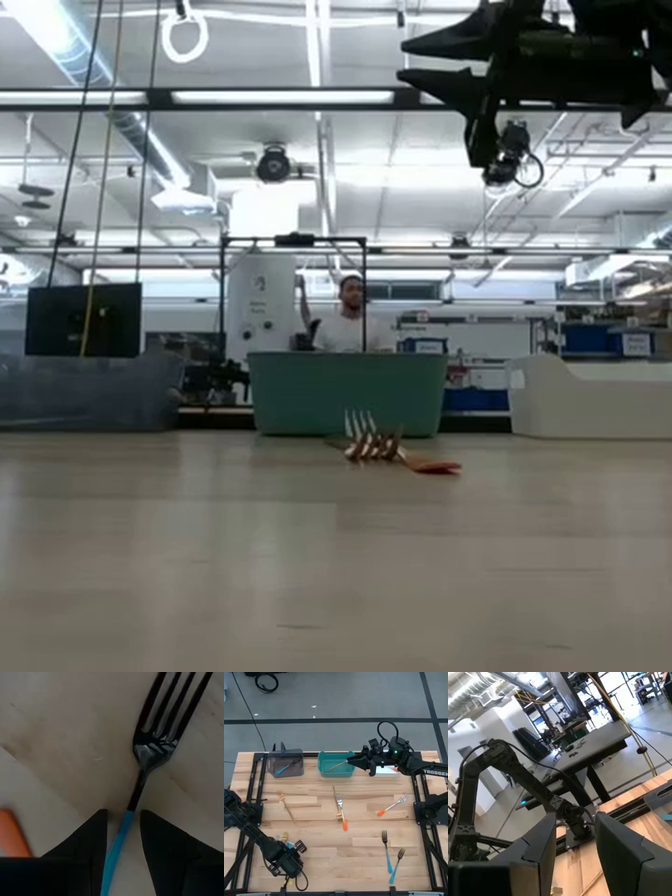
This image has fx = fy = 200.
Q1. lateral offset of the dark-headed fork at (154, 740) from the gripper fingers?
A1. right: 1.2 centimeters

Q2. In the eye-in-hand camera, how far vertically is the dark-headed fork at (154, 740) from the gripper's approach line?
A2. up: 4.2 centimeters

